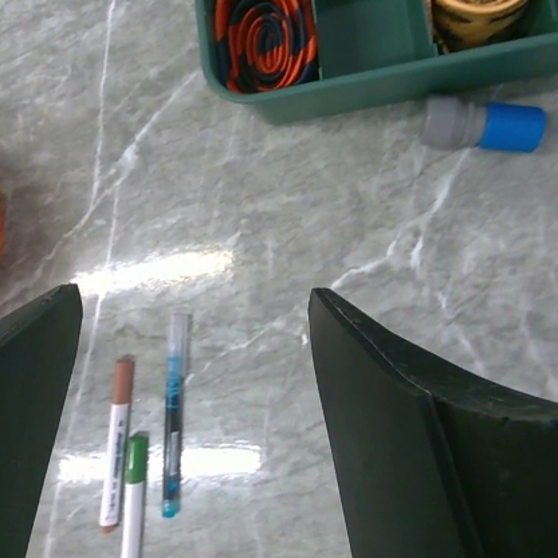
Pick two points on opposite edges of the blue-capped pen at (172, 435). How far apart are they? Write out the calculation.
Actual span ≈ 14.0 cm
Edge pixels: (168, 517), (180, 315)
Span in pixels = √((180 − 168)² + (517 − 315)²) = 202 px
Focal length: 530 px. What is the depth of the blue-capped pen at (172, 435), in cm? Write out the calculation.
Depth = focal length × actual span ÷ span in pixels = 530 × 14.0 ÷ 202 = 36.7 cm
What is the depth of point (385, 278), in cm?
34.2
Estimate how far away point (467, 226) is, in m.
0.33
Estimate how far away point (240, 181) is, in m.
0.38
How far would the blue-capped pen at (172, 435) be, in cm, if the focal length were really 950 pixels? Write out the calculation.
Depth = focal length × actual span ÷ span in pixels = 950 × 14.0 ÷ 202 = 65.8 cm
